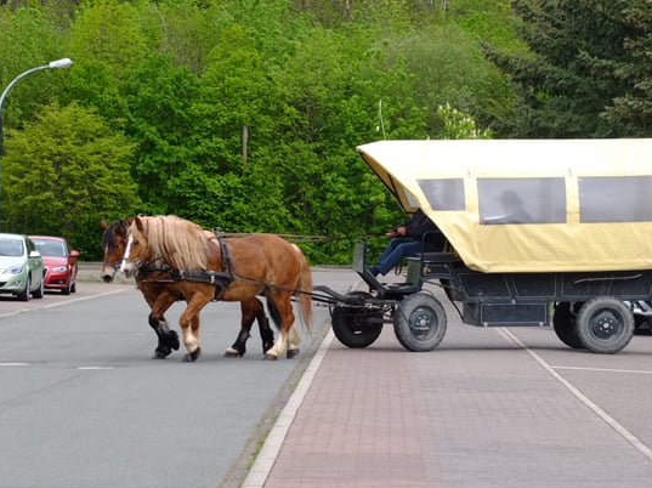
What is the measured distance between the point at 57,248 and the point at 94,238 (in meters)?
28.7

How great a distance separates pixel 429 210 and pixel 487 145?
146 cm

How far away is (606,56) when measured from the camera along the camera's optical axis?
142 feet

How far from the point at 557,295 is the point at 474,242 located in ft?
5.18

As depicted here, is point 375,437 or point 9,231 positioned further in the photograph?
point 9,231

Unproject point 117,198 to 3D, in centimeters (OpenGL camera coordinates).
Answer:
(-911, 199, -7195)

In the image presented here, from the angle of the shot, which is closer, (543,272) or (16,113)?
(543,272)

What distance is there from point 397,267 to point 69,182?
48.7 metres

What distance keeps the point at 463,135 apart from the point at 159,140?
23.7m

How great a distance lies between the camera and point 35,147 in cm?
7021

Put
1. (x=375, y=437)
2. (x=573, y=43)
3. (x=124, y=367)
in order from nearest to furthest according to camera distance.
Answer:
(x=375, y=437) → (x=124, y=367) → (x=573, y=43)

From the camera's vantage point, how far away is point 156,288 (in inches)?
841

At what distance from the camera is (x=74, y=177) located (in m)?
70.6

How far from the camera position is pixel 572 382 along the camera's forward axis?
18.3m

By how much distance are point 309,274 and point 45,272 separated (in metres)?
24.7

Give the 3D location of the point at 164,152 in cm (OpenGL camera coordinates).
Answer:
(-780, 443, -7967)

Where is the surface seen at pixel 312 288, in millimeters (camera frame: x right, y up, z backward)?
(-187, -621, -23102)

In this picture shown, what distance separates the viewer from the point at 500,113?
50.9 metres

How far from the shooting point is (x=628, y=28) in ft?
140

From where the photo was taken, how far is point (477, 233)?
22981 mm

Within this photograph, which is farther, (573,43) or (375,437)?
(573,43)

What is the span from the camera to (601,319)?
23.6 m

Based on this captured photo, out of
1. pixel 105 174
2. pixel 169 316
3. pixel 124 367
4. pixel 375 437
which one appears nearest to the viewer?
pixel 375 437
